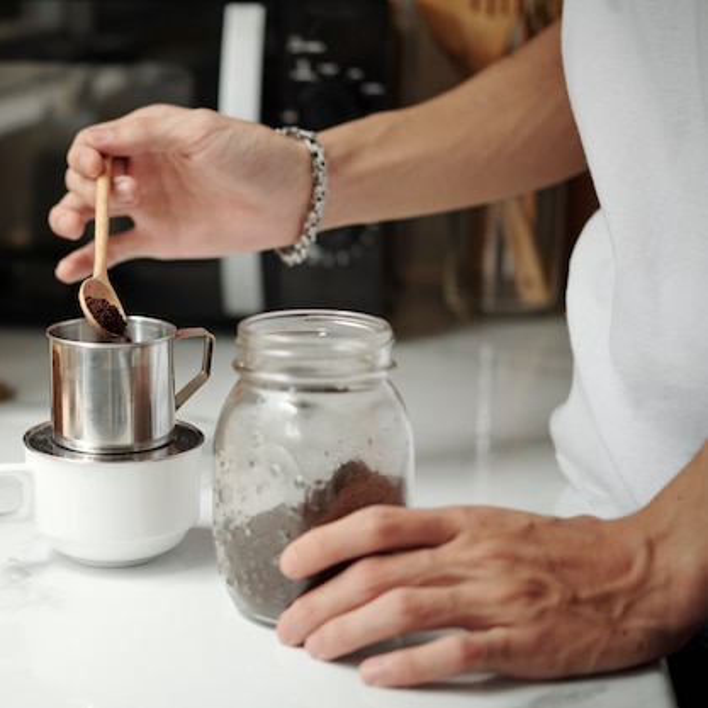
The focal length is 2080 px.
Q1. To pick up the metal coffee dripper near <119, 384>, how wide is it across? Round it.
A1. Approx. 8 cm.

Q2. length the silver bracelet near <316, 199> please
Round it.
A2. Approx. 8 cm.

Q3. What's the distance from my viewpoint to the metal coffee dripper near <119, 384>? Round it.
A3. Approx. 98 cm.

